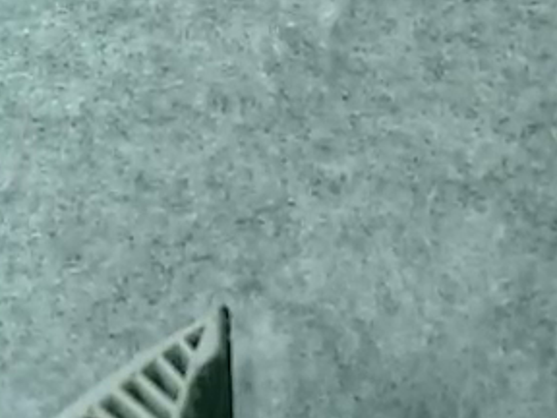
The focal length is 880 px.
**Question:** Compare the depth of the spot at pixel (395, 33) and the spot at pixel (445, 358); which is closer to the camera?
**Answer:** the spot at pixel (445, 358)

**Question:** what depth is the spot at pixel (426, 318) at
**Answer:** about 17.5 cm

**Question:** From where this photo was taken, how far away is the spot at pixel (39, 343)?
**Answer:** about 16.9 cm

**Question:** Find the distance between the spot at pixel (476, 364) and the camera.
**Answer:** about 17.3 cm

**Question:** Please report the distance between the lens and the spot at pixel (438, 266).
**Answer:** about 17.9 cm

**Question:** How far is the spot at pixel (438, 266) from the spot at pixel (445, 358)?
**Answer:** about 1.9 cm

